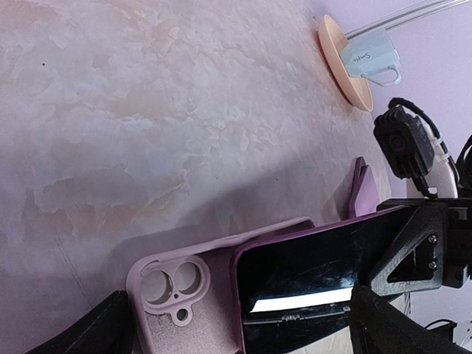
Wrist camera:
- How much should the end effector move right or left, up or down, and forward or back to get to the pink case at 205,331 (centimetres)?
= left: 1.7, down: 3.5, forward: 0.8
